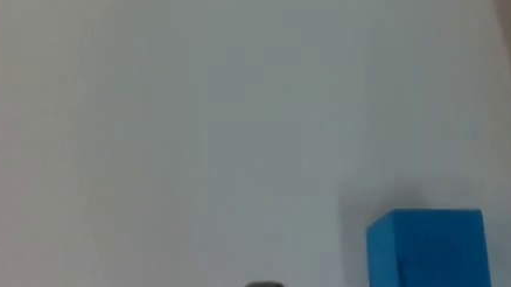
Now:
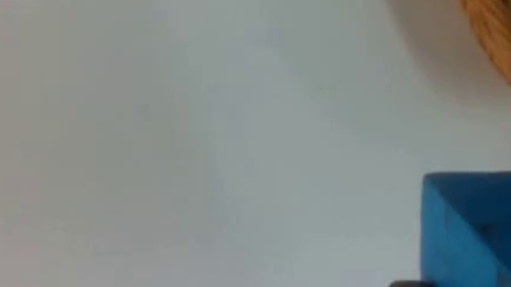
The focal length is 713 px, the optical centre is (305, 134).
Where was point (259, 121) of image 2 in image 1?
[407, 149]
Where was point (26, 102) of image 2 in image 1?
[242, 94]
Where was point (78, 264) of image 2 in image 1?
[255, 221]
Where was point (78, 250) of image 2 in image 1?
[257, 210]
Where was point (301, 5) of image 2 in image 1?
[453, 71]
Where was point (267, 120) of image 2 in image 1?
[414, 149]
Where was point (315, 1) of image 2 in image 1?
[464, 71]
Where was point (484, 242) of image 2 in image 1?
on the gripper
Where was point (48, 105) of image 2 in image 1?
[256, 100]
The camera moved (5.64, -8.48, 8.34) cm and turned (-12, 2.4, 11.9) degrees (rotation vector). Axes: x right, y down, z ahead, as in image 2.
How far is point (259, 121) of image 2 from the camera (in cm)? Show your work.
In image 1: (407, 149)
Lens distortion: small
Corrected for the turn = (407, 149) rotated by (12, -2.4, -11.9) degrees = (364, -19)
Disparity in y = -19 - 121 = -140 px
Pixels from centre = -19 - 134 = -153 px
Depth = (focal length * move down - pixels from centre * move ahead) / disparity = (713 * (-8.48) - (-153) * 8.34) / (-140) = (-6046.24 - (-1276.02)) / (-140) = -4770.22 / (-140) = 34.1 cm
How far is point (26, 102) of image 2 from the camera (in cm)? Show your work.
In image 1: (242, 94)
Lens distortion: small
Corrected for the turn = (242, 94) rotated by (12, -2.4, -11.9) degrees = (186, -42)
Disparity in x = 186 - 26 = 160 px
Pixels from centre = 186 - 305 = -119 px
Depth = (focal length * move right - pixels from centre * move ahead) / disparity = (713 * 5.64 - (-119) * 8.34) / 160 = (4021.32 - (-992.46)) / 160 = 5013.78 / 160 = 31.3 cm
